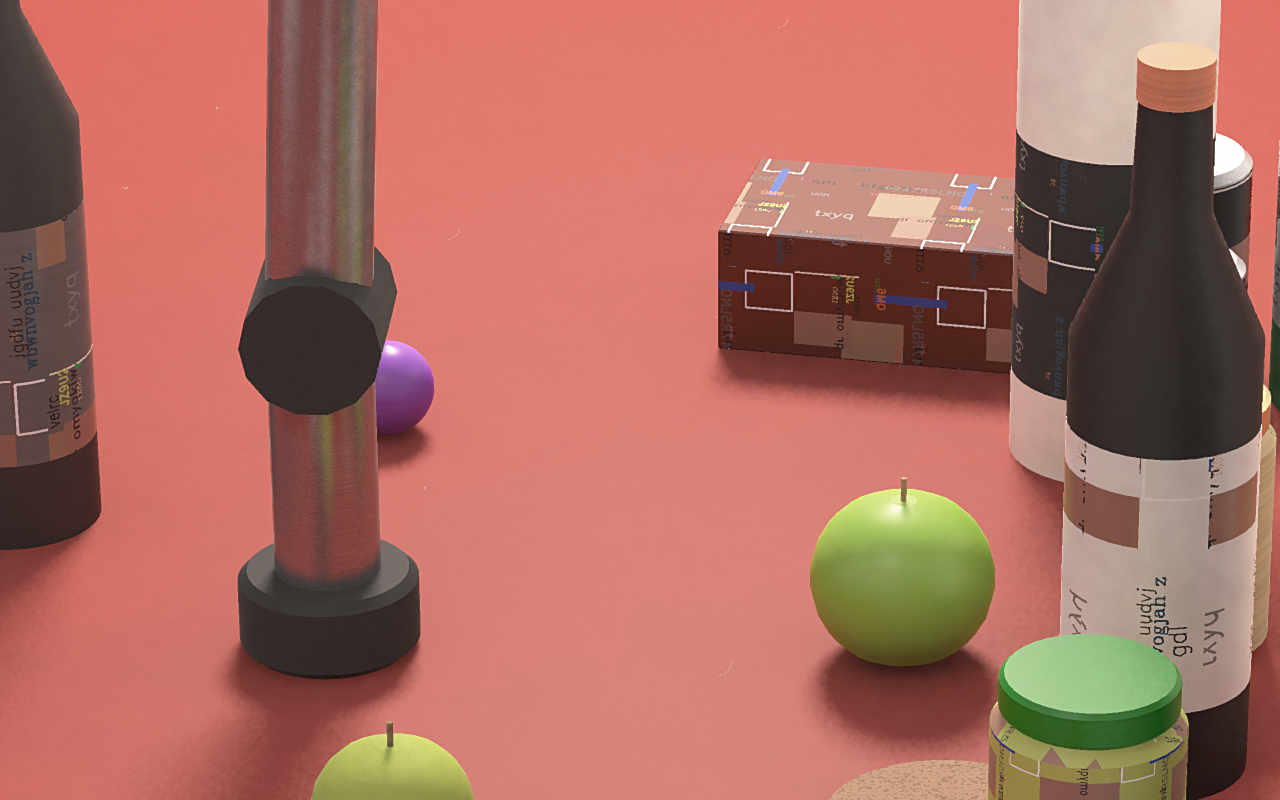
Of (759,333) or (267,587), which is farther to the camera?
(759,333)

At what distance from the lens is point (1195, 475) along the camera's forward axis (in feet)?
6.471

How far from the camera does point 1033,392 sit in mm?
2298

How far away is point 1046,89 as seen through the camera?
7.333 ft

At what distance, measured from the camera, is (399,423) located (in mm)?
2338

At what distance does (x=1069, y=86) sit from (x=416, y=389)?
33.5cm

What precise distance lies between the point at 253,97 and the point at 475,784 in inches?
30.70

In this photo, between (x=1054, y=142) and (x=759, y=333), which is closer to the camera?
(x=1054, y=142)

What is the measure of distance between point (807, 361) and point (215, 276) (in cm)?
30.8

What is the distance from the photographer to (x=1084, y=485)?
1.992 metres

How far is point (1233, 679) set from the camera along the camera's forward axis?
2022 mm

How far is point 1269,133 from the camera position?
268.9 cm

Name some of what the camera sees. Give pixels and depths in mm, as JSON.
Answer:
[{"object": "bottle", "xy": [1169, 426], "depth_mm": 1963}]

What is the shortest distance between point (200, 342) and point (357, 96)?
42.8 centimetres

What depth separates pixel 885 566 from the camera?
2100 mm

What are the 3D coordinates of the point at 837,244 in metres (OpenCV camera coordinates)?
(0.092, -0.073, 2.404)

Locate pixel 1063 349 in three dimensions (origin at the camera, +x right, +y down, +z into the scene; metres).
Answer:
(0.188, -0.022, 2.277)

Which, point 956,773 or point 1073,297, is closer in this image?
point 956,773
